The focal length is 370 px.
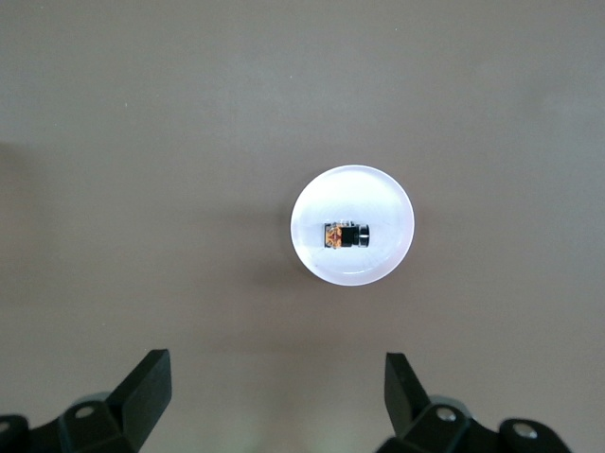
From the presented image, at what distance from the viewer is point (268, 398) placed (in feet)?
2.059

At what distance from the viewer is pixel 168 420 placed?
2.084ft

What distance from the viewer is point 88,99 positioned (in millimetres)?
527

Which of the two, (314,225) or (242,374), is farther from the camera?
(242,374)

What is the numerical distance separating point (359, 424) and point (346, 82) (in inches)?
22.34

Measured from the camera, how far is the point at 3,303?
0.589 metres

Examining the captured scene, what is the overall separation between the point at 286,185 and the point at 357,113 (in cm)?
14.8

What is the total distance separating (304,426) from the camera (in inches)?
25.14

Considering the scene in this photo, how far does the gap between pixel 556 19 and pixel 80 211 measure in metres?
0.746

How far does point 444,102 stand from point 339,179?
7.40 inches

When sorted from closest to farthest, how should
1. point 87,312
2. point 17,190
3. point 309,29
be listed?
point 309,29 → point 17,190 → point 87,312

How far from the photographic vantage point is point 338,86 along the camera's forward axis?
52.5 cm

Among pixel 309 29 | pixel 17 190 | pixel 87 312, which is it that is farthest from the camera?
pixel 87 312

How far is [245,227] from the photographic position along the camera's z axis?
22.31 inches

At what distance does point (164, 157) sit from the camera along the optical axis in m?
0.544

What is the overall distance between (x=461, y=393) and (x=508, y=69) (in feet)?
1.732

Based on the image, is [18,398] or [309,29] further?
[18,398]

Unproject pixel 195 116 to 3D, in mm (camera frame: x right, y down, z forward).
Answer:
(-155, -159, 533)

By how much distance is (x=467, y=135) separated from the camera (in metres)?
0.539

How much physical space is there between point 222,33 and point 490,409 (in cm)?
75.0

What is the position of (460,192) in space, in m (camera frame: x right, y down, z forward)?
(0.241, -0.052, 0.556)

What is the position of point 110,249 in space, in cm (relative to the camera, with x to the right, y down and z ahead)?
(-30.1, 3.6, 57.2)
